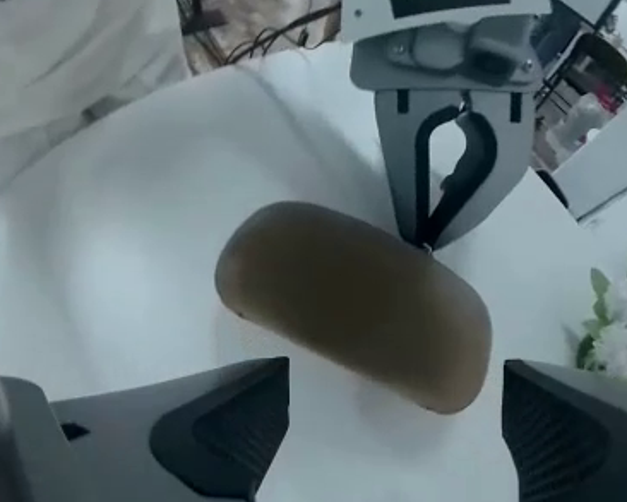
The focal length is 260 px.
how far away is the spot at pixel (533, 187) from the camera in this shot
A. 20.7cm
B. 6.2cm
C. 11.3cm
A
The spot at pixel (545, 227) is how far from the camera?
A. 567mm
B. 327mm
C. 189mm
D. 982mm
C
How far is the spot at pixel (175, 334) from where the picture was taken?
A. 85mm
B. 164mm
B
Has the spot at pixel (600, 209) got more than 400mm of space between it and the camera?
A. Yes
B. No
A
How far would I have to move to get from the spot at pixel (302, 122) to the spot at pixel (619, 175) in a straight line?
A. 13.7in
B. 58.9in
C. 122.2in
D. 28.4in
B
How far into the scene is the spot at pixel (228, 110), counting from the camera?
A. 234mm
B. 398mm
A
